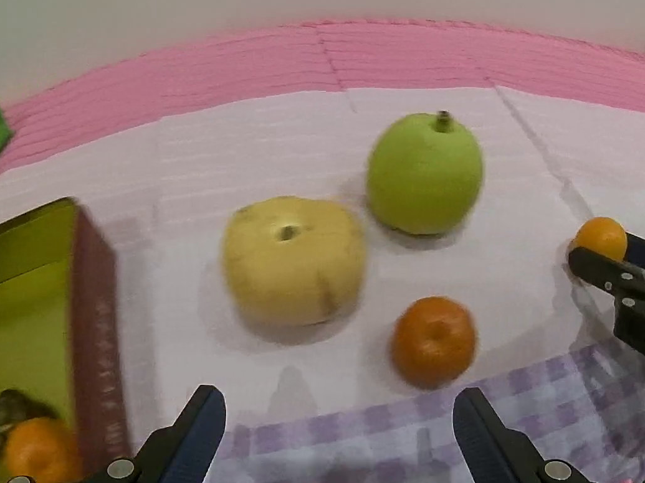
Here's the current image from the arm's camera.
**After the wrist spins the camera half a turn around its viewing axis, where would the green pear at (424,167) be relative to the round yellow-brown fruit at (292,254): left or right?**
left

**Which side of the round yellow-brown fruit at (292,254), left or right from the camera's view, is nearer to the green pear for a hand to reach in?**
right

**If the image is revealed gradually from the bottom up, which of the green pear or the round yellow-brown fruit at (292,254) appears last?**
the green pear

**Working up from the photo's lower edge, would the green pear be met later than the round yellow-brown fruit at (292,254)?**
yes

